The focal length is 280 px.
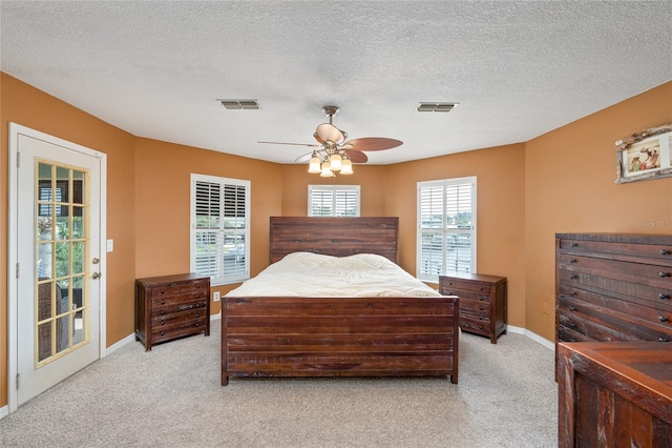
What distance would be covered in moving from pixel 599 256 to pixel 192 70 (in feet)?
11.4

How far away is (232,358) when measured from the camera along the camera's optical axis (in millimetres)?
2559

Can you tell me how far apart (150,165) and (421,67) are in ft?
11.8

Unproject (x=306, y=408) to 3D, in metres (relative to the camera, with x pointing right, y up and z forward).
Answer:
(-0.24, -1.47, 2.26)

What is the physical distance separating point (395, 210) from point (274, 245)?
2.22m

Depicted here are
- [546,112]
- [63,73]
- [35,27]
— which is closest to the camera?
[35,27]

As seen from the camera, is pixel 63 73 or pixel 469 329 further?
pixel 469 329

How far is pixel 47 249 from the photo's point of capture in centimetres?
251

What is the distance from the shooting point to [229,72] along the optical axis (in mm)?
2096

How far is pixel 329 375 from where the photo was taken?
2.64 m

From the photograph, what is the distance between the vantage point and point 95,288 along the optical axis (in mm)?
3033

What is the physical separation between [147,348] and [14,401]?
1119mm

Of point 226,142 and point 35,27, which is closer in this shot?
point 35,27

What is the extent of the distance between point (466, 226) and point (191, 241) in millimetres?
4143

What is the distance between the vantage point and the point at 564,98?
252cm

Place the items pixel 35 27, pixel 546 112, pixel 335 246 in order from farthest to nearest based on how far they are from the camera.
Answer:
pixel 335 246 → pixel 546 112 → pixel 35 27

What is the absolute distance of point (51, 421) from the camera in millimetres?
2107

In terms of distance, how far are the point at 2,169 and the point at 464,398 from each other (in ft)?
13.4

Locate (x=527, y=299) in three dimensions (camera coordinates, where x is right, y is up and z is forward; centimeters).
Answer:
(256, -100, 379)

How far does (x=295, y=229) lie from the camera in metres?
4.75

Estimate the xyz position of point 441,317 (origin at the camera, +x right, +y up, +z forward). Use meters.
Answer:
(0.96, -0.85, 2.58)

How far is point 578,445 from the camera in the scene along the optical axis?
120 cm
